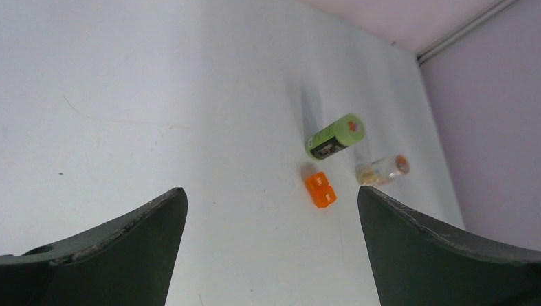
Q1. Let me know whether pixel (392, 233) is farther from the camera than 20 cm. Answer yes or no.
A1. No

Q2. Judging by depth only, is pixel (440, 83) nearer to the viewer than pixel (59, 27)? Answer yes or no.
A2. No

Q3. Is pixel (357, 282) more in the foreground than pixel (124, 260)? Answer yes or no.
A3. No

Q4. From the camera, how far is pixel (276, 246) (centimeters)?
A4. Roughly 46.1 cm

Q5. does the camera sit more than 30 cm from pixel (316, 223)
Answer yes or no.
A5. Yes

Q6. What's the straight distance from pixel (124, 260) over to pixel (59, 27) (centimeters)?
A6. Roughly 45.9 cm

